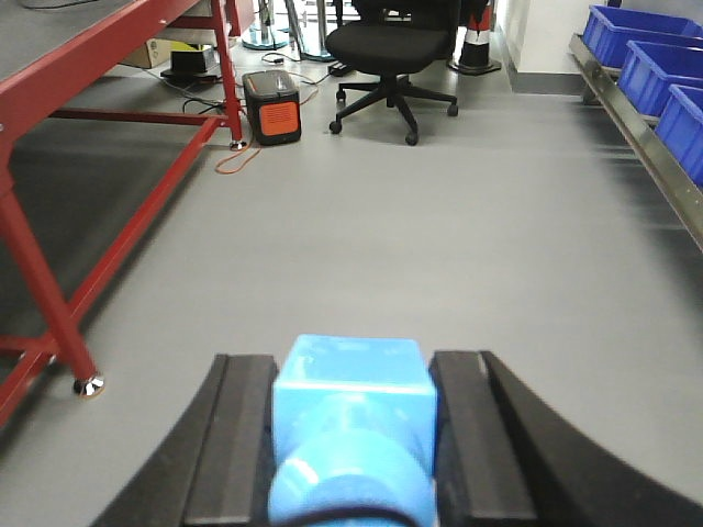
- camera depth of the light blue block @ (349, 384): 0.10 meters
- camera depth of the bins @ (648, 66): 1.86 meters
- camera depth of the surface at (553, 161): 2.33 meters
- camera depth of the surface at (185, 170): 2.08 meters
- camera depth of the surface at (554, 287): 1.73 meters
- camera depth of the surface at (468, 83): 2.99 meters
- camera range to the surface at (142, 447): 1.32 meters
